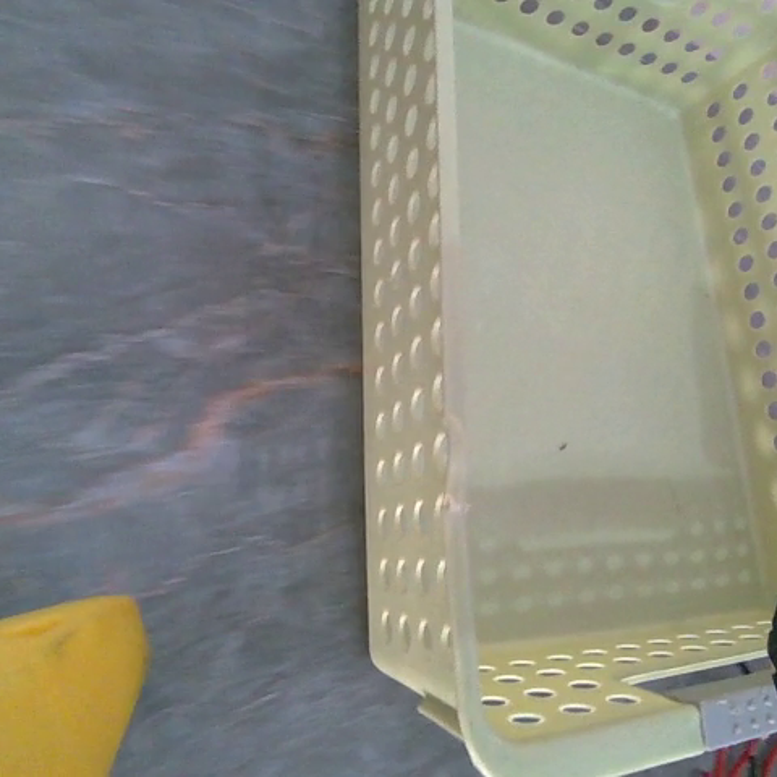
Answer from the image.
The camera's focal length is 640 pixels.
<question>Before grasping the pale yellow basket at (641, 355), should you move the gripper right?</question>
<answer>Yes</answer>
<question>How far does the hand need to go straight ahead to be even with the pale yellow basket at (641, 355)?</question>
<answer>Approx. 7.9 in</answer>
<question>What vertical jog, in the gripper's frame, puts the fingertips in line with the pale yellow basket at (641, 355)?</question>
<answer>1.6 in down</answer>
